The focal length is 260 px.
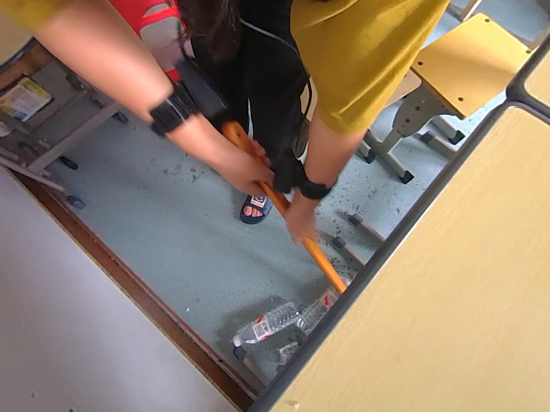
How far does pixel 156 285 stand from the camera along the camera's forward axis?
0.899 m

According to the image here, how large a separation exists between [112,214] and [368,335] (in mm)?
1031

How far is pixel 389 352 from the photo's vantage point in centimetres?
20.9

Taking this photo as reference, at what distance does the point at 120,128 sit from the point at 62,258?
0.588 metres

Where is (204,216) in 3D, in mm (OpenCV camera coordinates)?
(-265, 38, 976)

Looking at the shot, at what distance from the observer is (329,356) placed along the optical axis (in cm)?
20.8

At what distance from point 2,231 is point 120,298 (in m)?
0.322

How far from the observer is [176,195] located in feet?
3.301

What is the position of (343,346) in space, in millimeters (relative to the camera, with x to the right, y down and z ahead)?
(55, 115, 211)

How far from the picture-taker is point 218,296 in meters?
0.899

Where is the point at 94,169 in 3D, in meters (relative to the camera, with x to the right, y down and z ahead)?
(-0.709, -0.144, 1.020)

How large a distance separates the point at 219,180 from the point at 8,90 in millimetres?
990

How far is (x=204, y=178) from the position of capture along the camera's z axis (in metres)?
1.019

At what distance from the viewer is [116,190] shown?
1.001 meters

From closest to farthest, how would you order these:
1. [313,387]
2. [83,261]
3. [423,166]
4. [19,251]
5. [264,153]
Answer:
[313,387]
[264,153]
[19,251]
[83,261]
[423,166]

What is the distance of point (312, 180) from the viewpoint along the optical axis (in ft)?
1.305

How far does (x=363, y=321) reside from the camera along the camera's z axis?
217 mm

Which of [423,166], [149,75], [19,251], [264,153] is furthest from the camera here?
[423,166]

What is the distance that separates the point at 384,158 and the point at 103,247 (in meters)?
1.124

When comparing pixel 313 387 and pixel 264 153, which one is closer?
pixel 313 387

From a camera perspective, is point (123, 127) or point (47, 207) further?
point (123, 127)

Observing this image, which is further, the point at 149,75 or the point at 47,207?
the point at 47,207

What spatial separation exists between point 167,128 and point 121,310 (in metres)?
0.615
